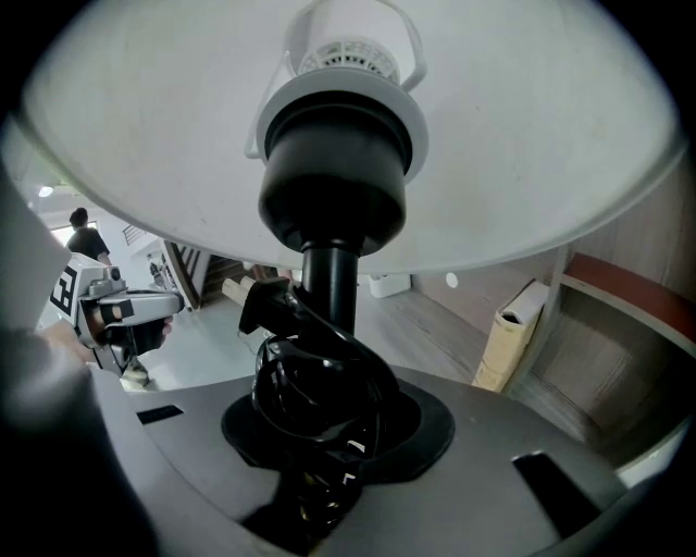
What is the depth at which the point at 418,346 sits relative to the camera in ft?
1.364

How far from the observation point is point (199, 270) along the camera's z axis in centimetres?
258.6

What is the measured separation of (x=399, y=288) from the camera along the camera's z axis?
68.4 centimetres

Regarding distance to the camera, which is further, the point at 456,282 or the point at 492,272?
the point at 456,282

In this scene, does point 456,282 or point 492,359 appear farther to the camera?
point 456,282

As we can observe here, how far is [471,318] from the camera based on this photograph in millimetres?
415

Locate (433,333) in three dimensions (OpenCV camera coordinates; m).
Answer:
(0.249, 0.162, 0.441)

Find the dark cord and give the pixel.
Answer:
[309,386]

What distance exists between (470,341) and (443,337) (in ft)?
0.250

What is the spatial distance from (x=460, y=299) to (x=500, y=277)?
0.164m

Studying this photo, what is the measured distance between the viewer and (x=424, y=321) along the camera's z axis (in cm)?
49.7

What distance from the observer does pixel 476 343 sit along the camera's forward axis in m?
0.359

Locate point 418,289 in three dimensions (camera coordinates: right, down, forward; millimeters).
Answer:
(296, 49, 670)

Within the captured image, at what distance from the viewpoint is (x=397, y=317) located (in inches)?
21.66

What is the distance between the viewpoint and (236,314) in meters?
1.843

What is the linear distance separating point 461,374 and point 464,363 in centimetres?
3.3

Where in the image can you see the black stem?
[328, 285]

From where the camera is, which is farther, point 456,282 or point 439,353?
point 456,282

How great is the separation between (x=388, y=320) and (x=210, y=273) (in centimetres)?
372.0
